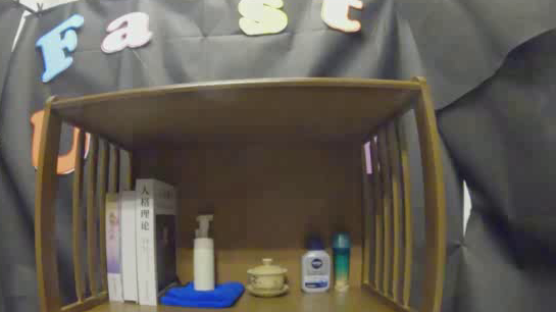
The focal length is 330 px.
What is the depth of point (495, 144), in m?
0.745
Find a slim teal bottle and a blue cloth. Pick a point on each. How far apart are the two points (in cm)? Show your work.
Slim teal bottle: at (341, 238), depth ≈ 68.6 cm
Blue cloth: at (183, 296), depth ≈ 59.3 cm
Offset in the image plane ≈ 34.7 cm
Depth offset = 68.6 - 59.3 = 9.3 cm
Distance = sqrt(offset in the image plane^2 + depth offset^2) = sqrt(34.7^2 + 9.3^2) = 35.9 cm
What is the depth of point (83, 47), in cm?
123.4
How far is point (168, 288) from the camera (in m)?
0.645
